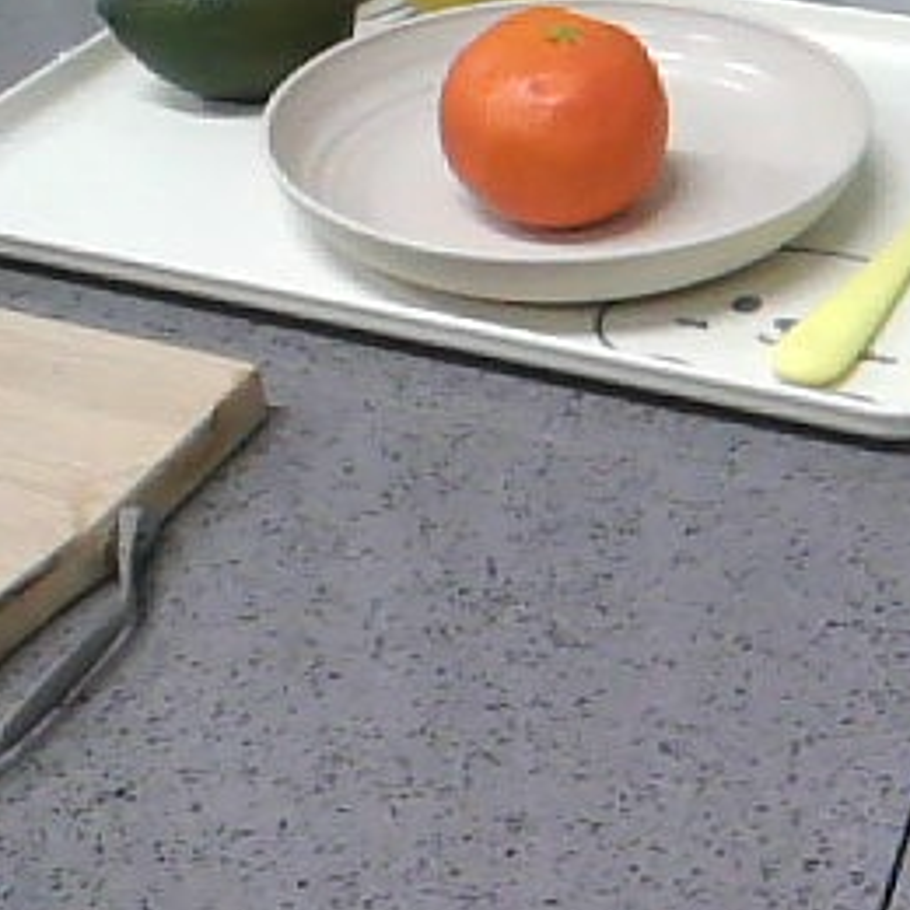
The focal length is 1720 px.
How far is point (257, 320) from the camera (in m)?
0.527
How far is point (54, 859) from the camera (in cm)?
36.0
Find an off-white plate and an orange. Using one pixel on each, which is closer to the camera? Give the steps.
Off-white plate: at (764, 110), depth ≈ 62.2 cm
Orange: at (554, 103), depth ≈ 51.6 cm
Comparison: 51.6 < 62.2
Closer: orange
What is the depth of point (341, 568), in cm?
43.3
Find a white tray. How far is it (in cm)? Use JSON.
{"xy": [89, 169], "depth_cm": 59.8}
